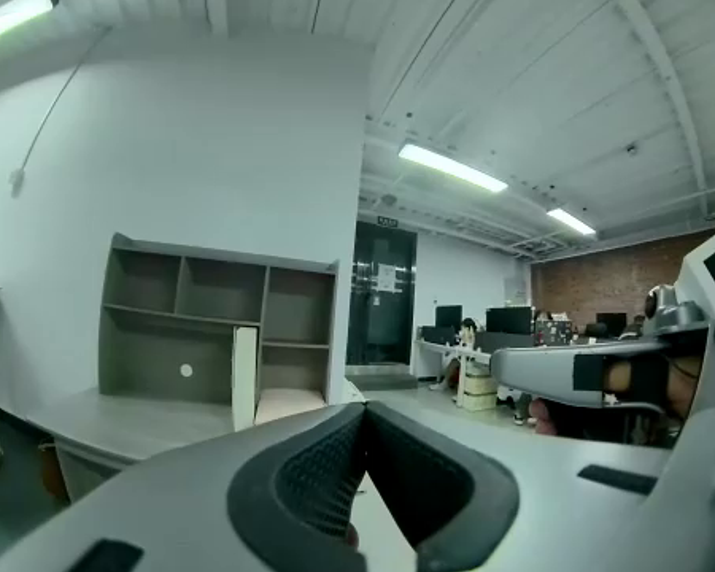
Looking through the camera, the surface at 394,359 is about 393.6 centimeters away.
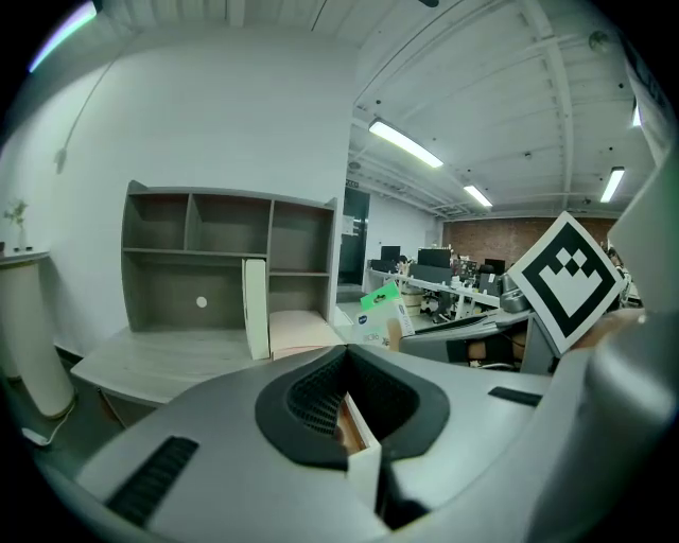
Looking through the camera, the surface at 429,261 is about 245.3 centimeters away.
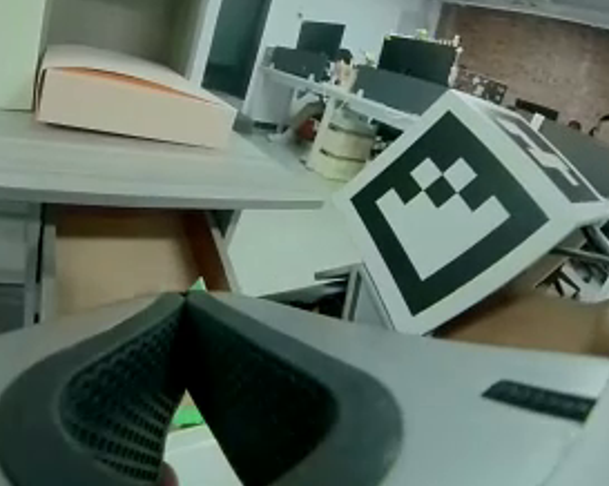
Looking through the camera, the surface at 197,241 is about 41.1 centimeters away.
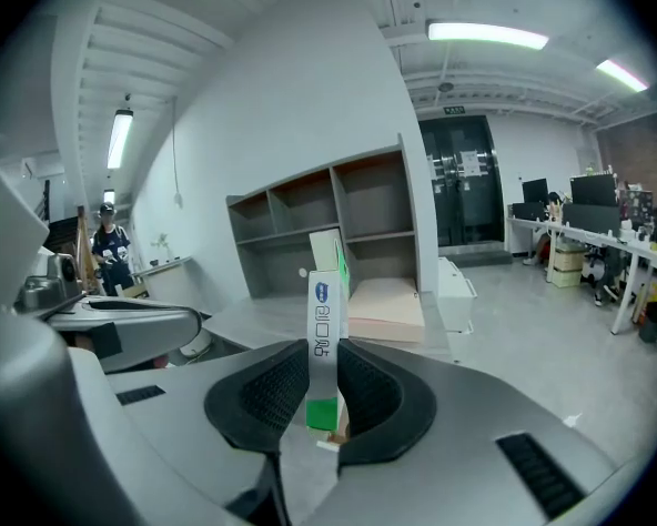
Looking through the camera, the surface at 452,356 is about 33.2 centimeters away.
